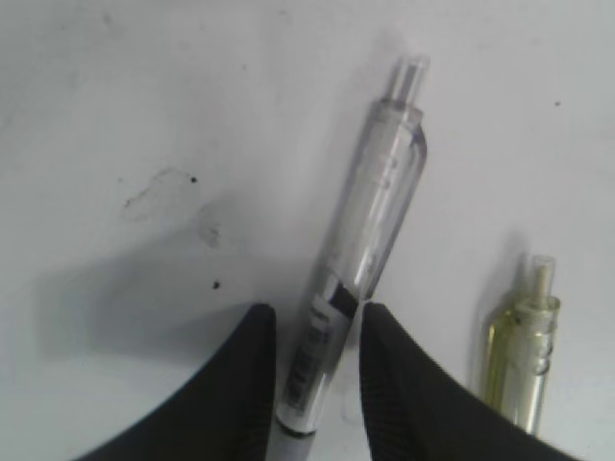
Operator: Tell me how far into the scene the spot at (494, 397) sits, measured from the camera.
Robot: 130 mm.
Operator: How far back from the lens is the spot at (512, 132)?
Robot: 118 mm.
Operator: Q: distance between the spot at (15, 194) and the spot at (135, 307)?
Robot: 36 mm.
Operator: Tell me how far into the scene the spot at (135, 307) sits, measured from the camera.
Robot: 114 mm.
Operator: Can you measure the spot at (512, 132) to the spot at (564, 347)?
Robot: 64 mm.
